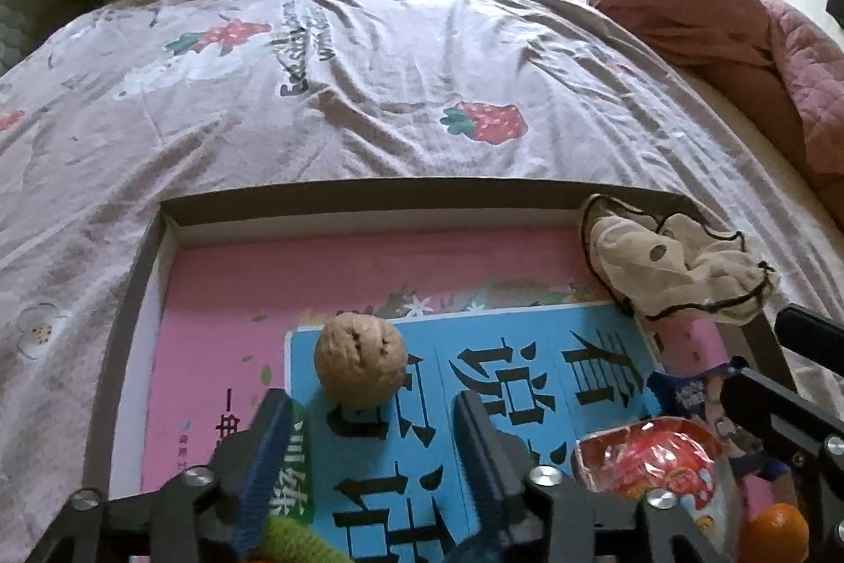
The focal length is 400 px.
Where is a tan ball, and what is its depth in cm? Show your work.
Location: (358, 353)
Opposite edges: (352, 408), (368, 315)
Size in the image = sqrt((368 - 352)**2 + (408 - 315)**2) = 94 px
Actual size ~ 3.2 cm
Depth = focal length * actual size / size in the image = 400 * 3.2 / 94 = 13.6 cm
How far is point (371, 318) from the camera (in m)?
0.137
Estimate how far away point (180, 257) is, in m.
0.175
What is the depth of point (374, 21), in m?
0.359
